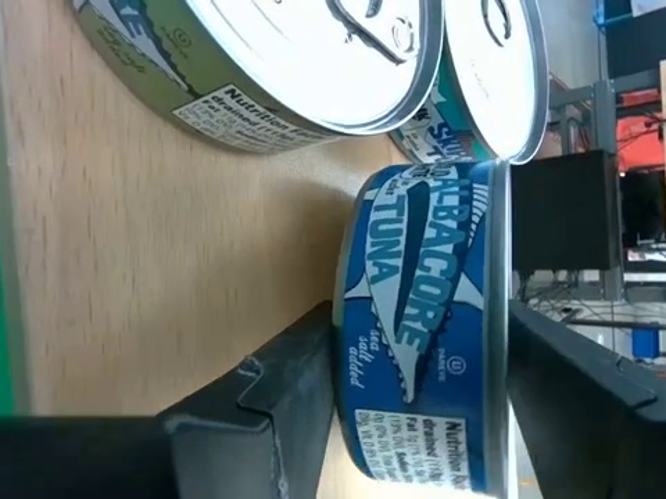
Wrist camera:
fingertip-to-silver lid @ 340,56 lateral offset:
2.0 centimetres to the left.
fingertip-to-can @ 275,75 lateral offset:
3.0 centimetres to the left.
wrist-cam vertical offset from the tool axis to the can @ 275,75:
5.6 centimetres up.
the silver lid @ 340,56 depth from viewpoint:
9.5 centimetres.
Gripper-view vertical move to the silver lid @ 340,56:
Up.
